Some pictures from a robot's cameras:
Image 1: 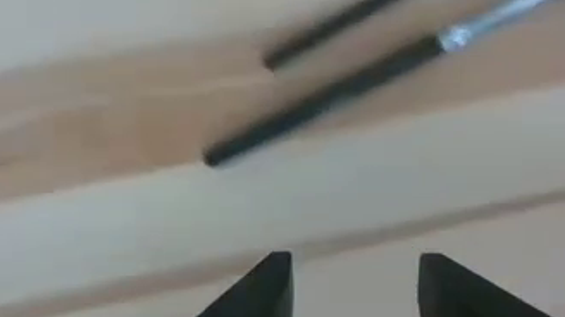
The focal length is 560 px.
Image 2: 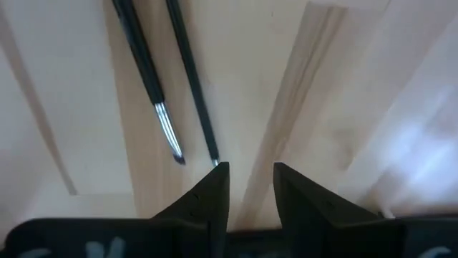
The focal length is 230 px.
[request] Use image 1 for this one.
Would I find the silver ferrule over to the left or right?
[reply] right
